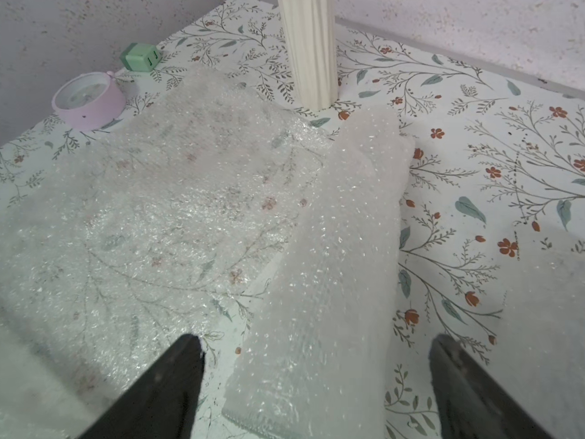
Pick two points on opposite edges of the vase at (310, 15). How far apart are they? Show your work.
True size: about 5.6 cm
Endpoints: (281, 18), (333, 13)
Size in the image = sqrt((333 - 281)^2 + (18 - 13)^2) = 52 px
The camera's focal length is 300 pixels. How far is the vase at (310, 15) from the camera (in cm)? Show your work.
Depth = focal length * true size / size in the image = 300 * 5.6 / 52 = 32.3 cm
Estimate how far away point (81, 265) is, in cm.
31.5
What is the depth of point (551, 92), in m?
0.385
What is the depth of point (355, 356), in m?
0.178
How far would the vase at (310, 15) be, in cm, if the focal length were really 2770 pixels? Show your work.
Depth = focal length * true size / size in the image = 2770 * 5.6 / 52 = 298.3 cm
